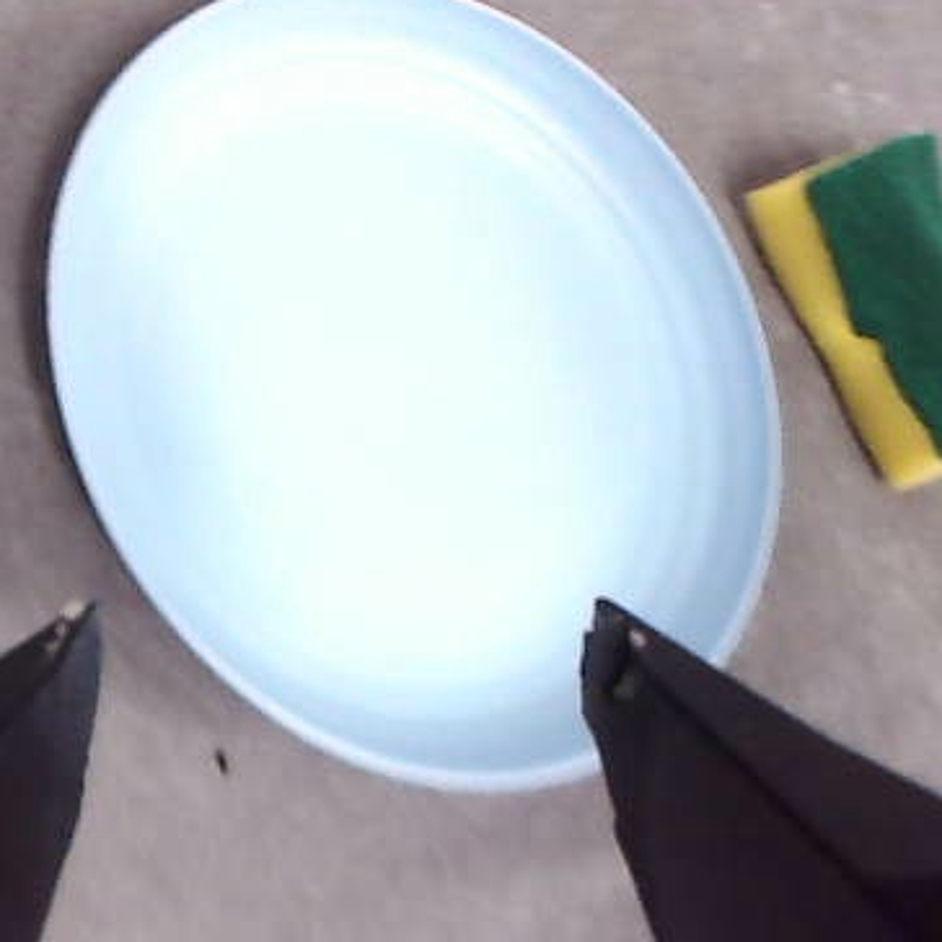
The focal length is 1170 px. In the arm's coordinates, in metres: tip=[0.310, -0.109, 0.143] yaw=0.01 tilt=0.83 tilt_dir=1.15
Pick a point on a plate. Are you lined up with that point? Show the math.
Plate: at (412, 376)
Spot straight below the gripper: (74, 750)
Error right in the image ≈ 0.079 m
Error up in the image ≈ 0.096 m
Image right, in the arm's axes = (cos(yaw), sin(yaw)) = (cos(0.01), sin(0.01)) = (1.000, 0.010)
Image up, in the arm's axes = (-sin(yaw), cos(yaw)) = (-0.010, 1.000)
Move = error right × image right + error up × image up = 0.079 × (1.000, 0.010) + 0.096 × (-0.010, 1.000) = (0.078, 0.097) m
Target = tip + move = (0.310, -0.109) + (0.078, 0.097) = (0.388, -0.012) m
Distance to move = √(0.078² + 0.097²) = 0.124 m
Lined up (within 0.02 m)? 0.124 ≥ 0.02, so no
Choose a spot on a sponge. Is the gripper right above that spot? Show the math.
Sponge: at (935, 376)
Spot straight below the gripper: (74, 750)
Error right in the image ≈ 0.254 m
Error up in the image ≈ 0.119 m
Image right, in the arm's axes = (cos(yaw), sin(yaw)) = (cos(0.01), sin(0.01)) = (1.000, 0.010)
Image up, in the arm's axes = (-sin(yaw), cos(yaw)) = (-0.010, 1.000)
Move = error right × image right + error up × image up = 0.254 × (1.000, 0.010) + 0.119 × (-0.010, 1.000) = (0.253, 0.122) m
Target = tip + move = (0.310, -0.109) + (0.253, 0.122) = (0.563, 0.013) m
Distance to move = √(0.253² + 0.122²) = 0.281 m
Lined up (within 0.02 m)? 0.281 ≥ 0.02, so no
